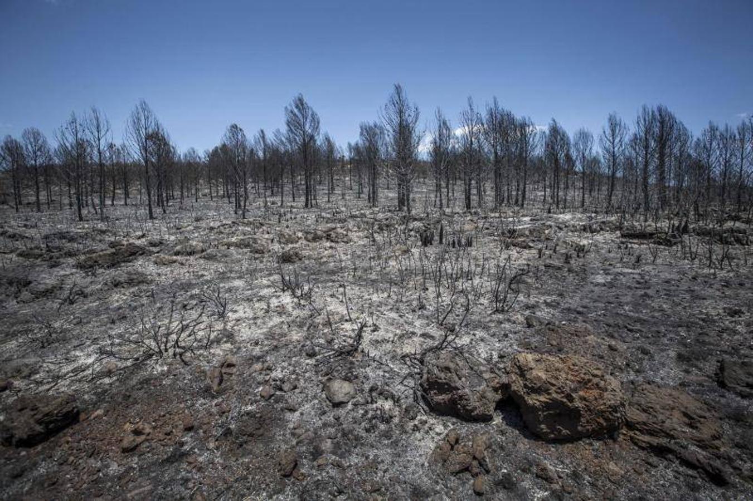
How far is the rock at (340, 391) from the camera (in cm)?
349.0
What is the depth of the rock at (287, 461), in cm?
271.1
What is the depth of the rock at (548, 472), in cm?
257.4
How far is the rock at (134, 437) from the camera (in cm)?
302.5
